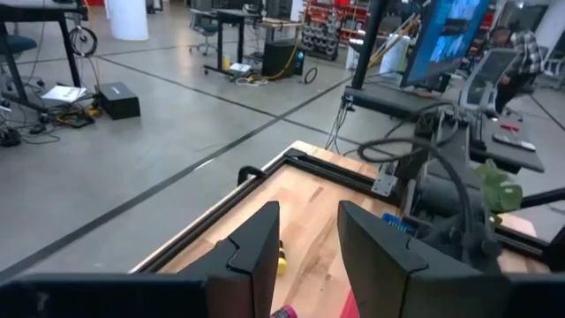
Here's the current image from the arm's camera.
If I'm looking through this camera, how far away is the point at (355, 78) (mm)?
1285 millimetres from the camera.
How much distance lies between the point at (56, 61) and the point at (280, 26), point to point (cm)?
Close to 353.6 centimetres.
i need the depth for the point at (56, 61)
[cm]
The depth is 406.6 centimetres.
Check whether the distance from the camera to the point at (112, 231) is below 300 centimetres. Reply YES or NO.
YES
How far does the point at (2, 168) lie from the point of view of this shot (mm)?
2098 millimetres or so.
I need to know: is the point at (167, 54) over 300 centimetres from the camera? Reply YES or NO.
YES
